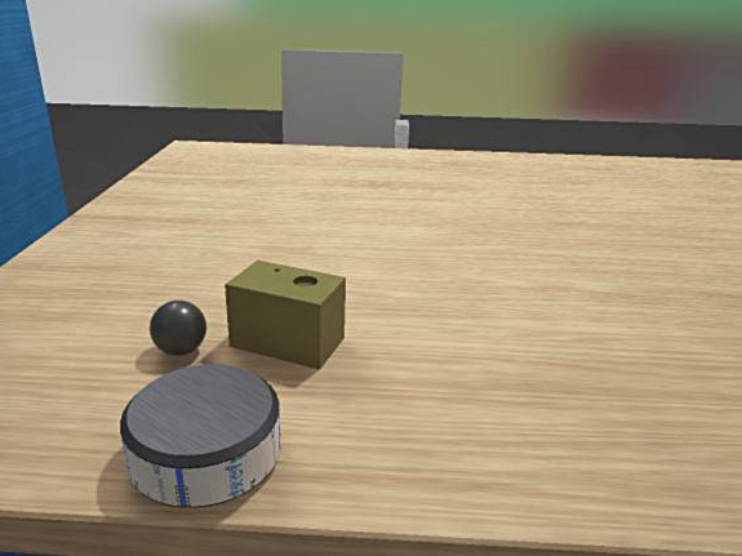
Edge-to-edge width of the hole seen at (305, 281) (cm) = 1.8 centimeters
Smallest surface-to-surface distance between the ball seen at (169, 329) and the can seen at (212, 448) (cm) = 5.0 centimeters
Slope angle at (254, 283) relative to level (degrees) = 1°
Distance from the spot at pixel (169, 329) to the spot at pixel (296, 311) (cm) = 8.8 centimeters
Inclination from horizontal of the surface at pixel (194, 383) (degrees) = 0°
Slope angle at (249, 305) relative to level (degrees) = 90°
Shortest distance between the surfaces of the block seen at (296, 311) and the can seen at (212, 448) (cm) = 5.9 centimeters
